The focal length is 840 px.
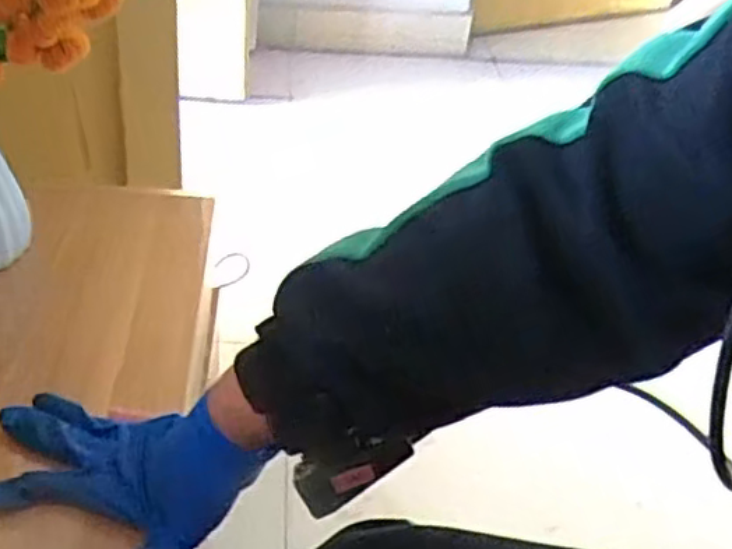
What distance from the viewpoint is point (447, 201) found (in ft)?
1.359

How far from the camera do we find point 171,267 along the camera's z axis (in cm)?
77.8

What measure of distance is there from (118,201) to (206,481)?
412 mm

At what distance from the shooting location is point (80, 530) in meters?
0.490

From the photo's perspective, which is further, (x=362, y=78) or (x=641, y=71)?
(x=362, y=78)

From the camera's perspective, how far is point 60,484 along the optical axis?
504 mm

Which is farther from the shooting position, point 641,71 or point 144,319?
point 144,319

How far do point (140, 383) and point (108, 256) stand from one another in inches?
5.59

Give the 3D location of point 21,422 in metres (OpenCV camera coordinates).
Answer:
(-0.230, 0.098, 0.532)

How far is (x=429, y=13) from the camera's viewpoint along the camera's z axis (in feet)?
8.751

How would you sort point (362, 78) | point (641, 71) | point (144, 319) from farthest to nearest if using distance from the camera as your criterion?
point (362, 78) > point (144, 319) > point (641, 71)

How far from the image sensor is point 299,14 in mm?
2469

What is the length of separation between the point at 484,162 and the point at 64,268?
0.463m

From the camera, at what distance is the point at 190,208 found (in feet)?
2.739

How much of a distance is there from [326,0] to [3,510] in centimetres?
225.0

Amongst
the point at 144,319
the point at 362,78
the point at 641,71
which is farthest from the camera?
the point at 362,78

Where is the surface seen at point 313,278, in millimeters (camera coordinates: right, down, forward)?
(-29, 2, 437)

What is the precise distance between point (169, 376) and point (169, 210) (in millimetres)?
204

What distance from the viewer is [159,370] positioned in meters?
0.696

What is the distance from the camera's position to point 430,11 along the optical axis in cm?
266.7

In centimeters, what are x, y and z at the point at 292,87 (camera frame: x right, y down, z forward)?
(-24.3, -60.0, 267.4)

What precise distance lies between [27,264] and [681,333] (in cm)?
55.2
